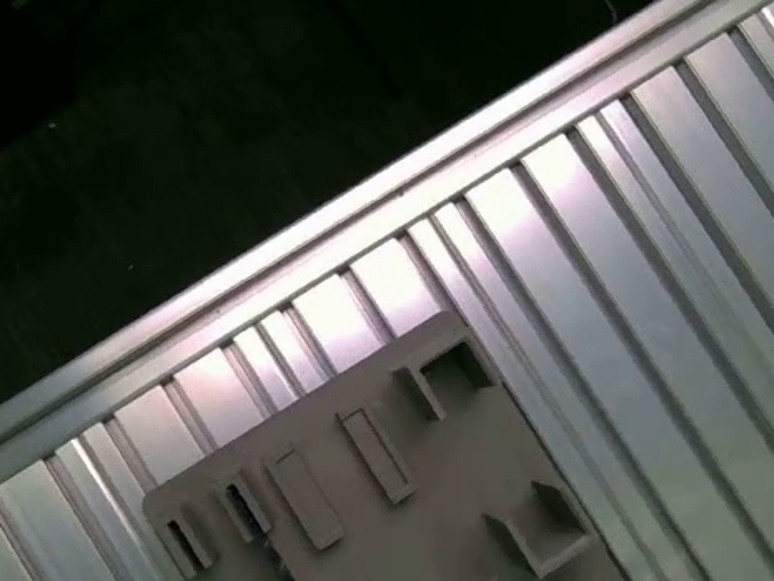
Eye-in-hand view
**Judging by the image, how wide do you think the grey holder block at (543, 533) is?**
39 millimeters

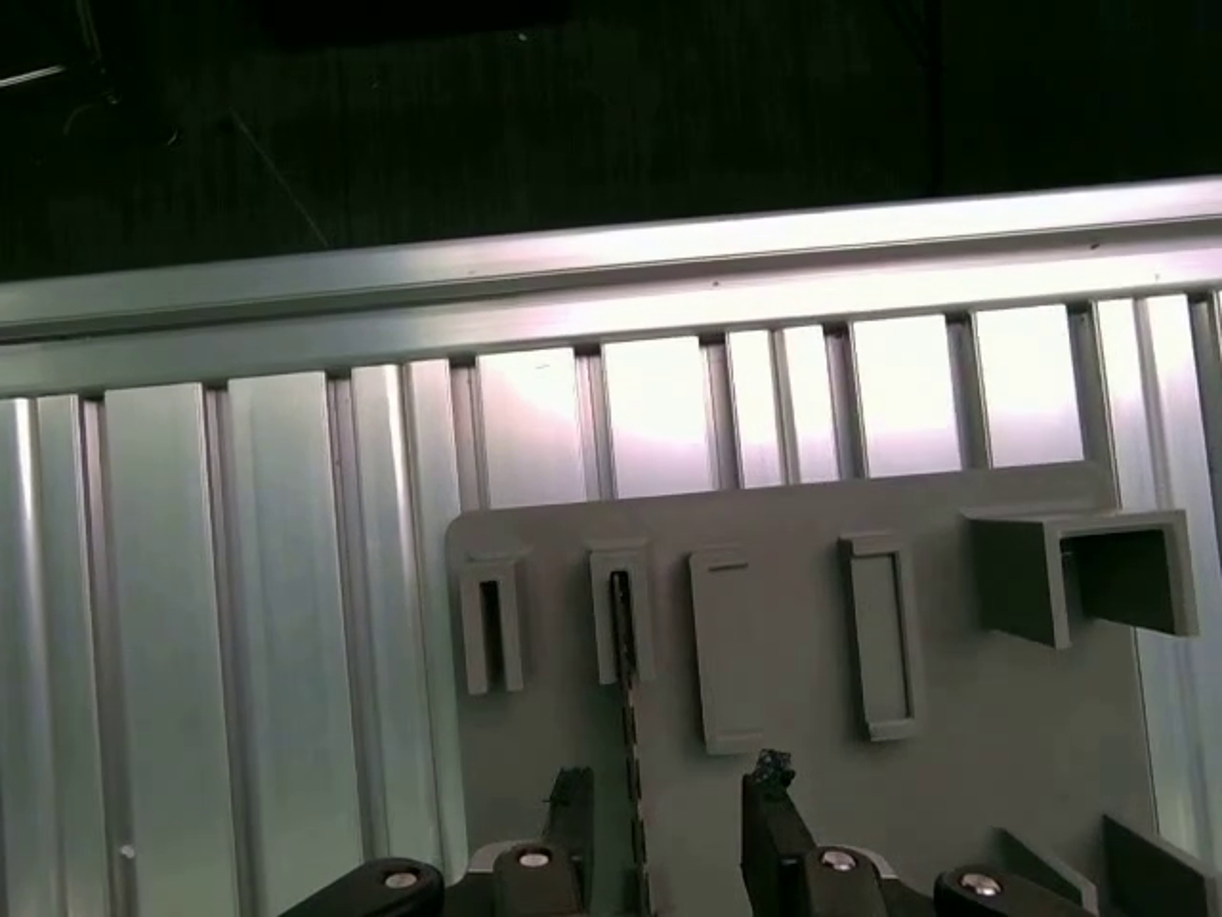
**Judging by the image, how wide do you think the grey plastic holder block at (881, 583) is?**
19 millimeters

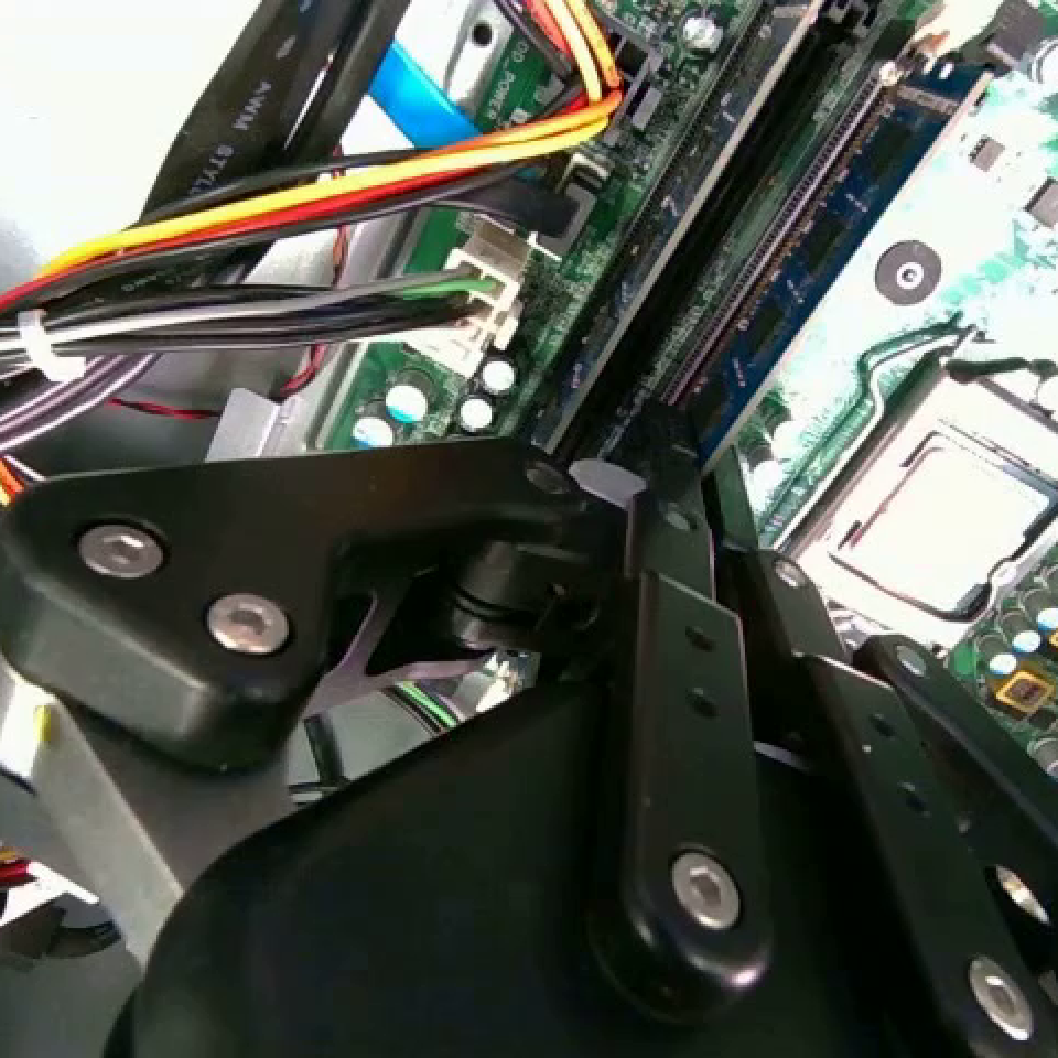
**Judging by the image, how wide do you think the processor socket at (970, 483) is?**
55 millimeters

